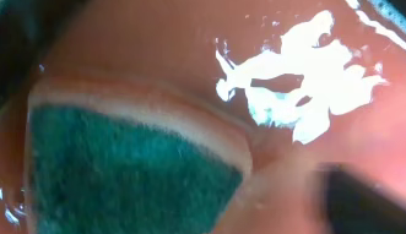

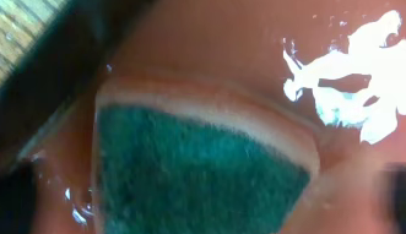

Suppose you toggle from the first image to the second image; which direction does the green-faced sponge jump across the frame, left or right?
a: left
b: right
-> b
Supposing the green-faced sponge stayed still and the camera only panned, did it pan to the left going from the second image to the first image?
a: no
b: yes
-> a
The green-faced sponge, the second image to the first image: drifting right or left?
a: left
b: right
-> a
